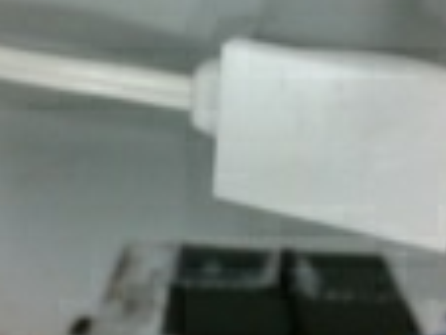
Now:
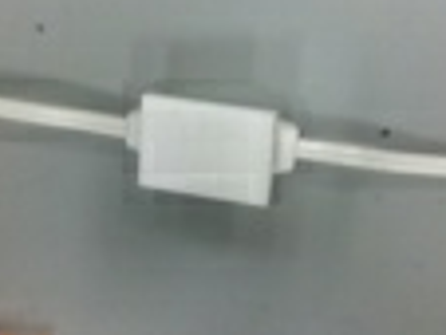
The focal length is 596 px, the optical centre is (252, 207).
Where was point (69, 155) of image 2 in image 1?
[102, 131]
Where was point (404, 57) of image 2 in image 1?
out of view
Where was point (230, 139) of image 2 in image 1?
[387, 129]
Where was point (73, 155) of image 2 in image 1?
[108, 131]
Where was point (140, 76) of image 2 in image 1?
out of view
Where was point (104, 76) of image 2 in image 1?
[153, 0]
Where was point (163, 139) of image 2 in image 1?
[262, 131]
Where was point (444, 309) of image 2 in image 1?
out of view
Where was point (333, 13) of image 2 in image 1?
out of view
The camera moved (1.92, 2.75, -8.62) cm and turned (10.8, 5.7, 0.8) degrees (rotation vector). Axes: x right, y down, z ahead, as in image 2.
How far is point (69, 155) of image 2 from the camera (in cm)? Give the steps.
Same point in image 1: (102, 131)
Lens distortion: small
With the camera's turn undone = (102, 131) rotated by (-10.8, -5.7, -0.8) degrees = (38, 246)
Shift in y = 246 - 155 = 91 px
Pixels from centre = 246 - 207 = 39 px
Depth = (focal length * move down - pixels from centre * move ahead) / shift = (596 * 2.75 - 39 * (-8.62)) / 91 = (1639 - (-336.18)) / 91 = 1975.18 / 91 = 21.7 cm
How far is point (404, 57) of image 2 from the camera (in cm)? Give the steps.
Same point in image 1: out of view, so can't triangulate
Depth ≈ 20.4 cm
